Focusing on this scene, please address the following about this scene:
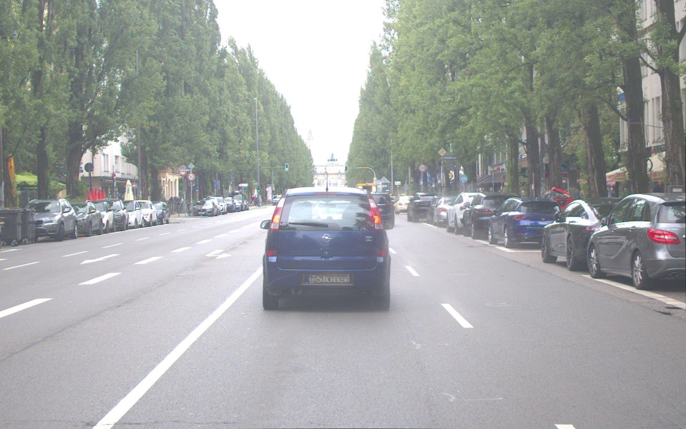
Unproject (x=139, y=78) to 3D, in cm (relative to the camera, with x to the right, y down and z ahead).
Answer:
(-1252, -815, 7610)

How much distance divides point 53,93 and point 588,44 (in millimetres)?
32560

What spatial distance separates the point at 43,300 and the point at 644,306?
8.68 m

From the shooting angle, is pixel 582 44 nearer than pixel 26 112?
Yes

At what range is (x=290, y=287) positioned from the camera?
15097mm

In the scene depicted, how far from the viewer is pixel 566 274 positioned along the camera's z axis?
23868 mm

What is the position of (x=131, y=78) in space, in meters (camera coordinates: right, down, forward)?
(-13.12, -8.23, 76.75)

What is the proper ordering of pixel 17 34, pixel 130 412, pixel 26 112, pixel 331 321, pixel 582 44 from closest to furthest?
1. pixel 130 412
2. pixel 331 321
3. pixel 582 44
4. pixel 26 112
5. pixel 17 34

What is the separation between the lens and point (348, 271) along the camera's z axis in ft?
49.3

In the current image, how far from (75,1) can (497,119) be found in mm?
27425

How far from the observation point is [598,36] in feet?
123

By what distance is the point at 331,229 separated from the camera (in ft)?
49.6

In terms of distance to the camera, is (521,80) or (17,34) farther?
(17,34)

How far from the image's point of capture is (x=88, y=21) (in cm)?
6981

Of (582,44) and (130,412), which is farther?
(582,44)

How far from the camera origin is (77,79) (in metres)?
61.6

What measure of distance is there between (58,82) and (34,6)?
4155mm

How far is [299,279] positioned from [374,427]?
701 centimetres

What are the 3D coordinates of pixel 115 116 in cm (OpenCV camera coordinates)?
(-1398, -578, 7597)

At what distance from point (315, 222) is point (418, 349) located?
11.1 feet

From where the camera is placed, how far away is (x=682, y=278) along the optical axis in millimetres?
18958

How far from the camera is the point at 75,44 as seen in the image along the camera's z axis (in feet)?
221

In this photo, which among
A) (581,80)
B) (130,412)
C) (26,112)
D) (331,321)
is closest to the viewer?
(130,412)
